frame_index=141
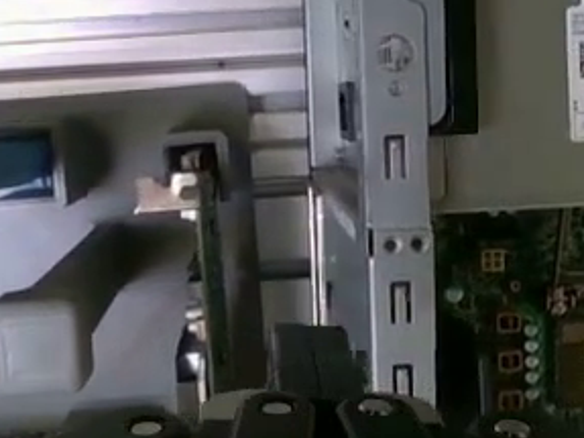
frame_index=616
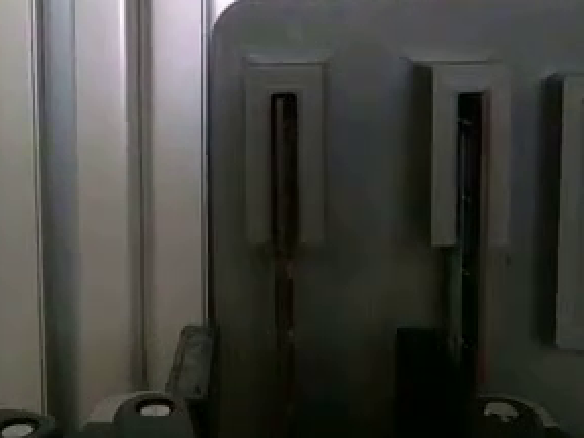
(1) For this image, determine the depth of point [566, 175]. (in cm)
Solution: The camera is 16.8 cm from point [566, 175].
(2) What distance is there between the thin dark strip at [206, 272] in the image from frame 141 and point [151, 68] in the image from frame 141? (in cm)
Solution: Best guess: 11.6 cm.
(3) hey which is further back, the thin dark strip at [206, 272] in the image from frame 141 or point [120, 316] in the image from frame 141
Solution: point [120, 316] in the image from frame 141
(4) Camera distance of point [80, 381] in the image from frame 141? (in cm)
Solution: It's 24.3 cm away.
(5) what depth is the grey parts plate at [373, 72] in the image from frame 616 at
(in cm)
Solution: It's roughly 17.2 cm from the lens.
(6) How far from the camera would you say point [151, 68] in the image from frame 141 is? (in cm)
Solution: The camera is 36.9 cm from point [151, 68] in the image from frame 141.
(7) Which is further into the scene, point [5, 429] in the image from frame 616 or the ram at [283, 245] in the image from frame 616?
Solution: It would be the ram at [283, 245] in the image from frame 616.
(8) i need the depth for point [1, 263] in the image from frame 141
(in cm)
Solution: Roughly 37.1 cm from the viewpoint.
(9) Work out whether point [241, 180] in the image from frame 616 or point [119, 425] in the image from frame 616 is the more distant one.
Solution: Point [241, 180] in the image from frame 616 is further.
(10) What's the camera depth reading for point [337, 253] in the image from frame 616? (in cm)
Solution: 18.2 cm, roughly.
